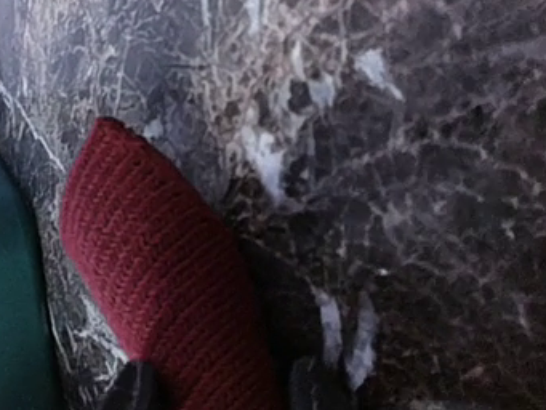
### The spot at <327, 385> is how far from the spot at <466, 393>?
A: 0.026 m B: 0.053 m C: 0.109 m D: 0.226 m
A

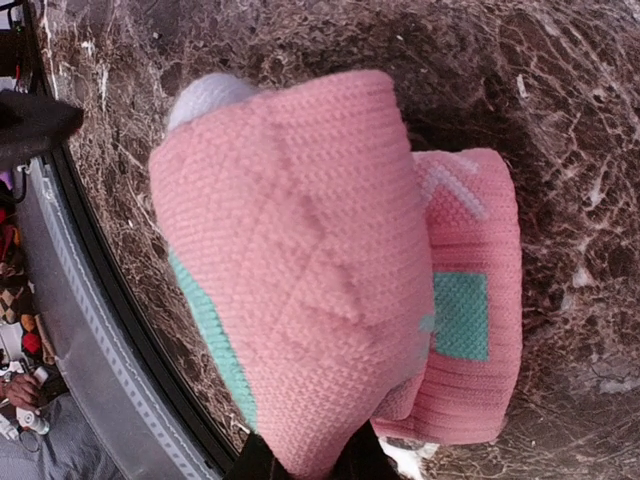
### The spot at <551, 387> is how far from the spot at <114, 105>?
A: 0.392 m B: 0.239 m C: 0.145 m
B

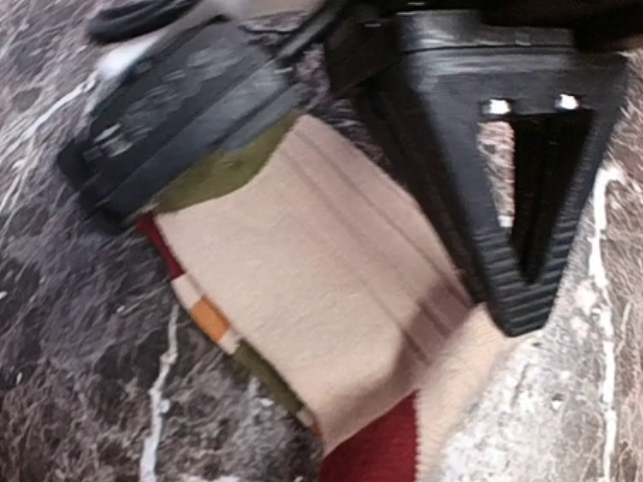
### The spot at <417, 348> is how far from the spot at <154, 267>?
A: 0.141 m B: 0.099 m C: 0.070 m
B

